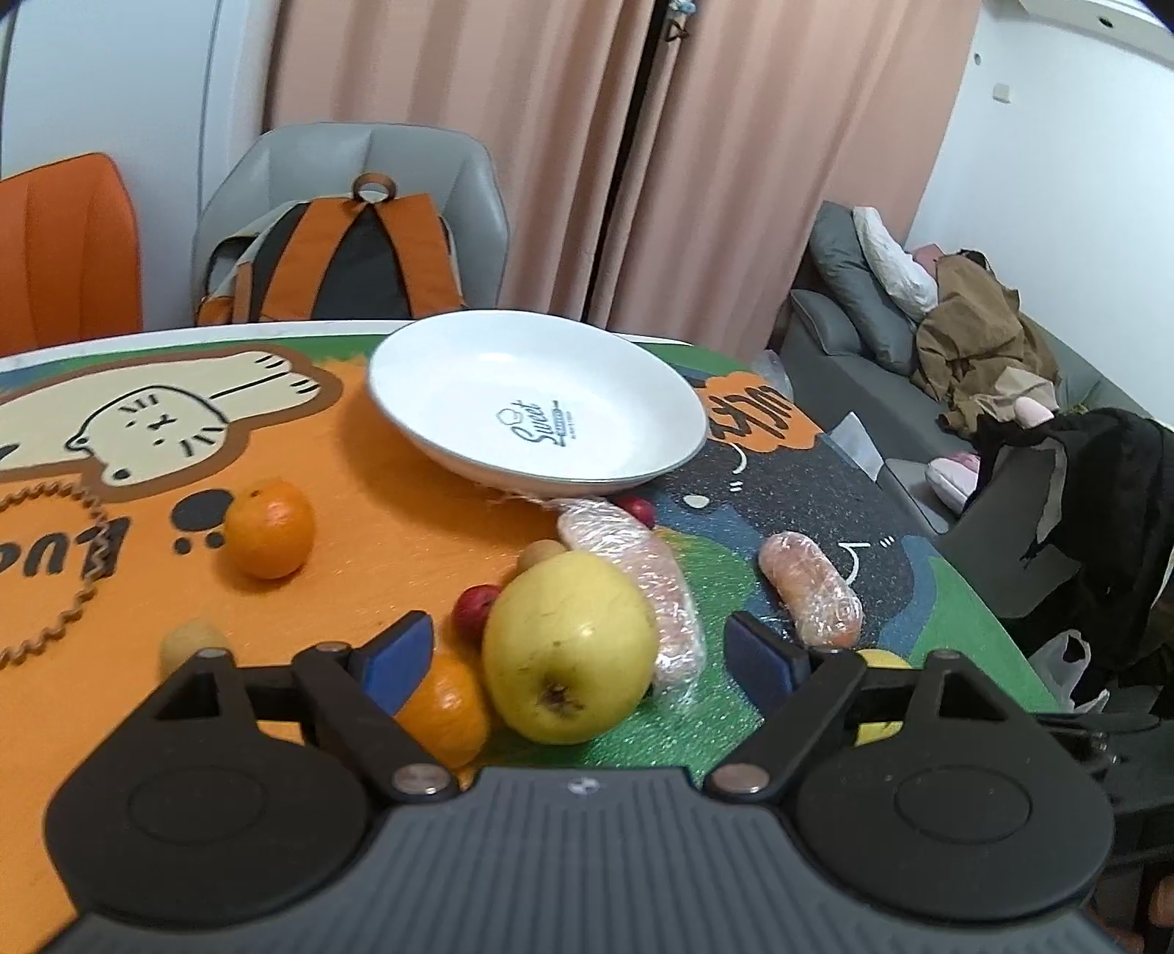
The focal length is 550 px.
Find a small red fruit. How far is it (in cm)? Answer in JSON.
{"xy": [467, 614], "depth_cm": 20.5}
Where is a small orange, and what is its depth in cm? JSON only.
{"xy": [271, 518], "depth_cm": 19.6}
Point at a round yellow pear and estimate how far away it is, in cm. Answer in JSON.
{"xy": [569, 650], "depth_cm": 15.3}
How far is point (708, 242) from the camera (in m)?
1.62
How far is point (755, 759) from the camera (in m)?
0.06
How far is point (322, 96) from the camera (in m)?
0.98
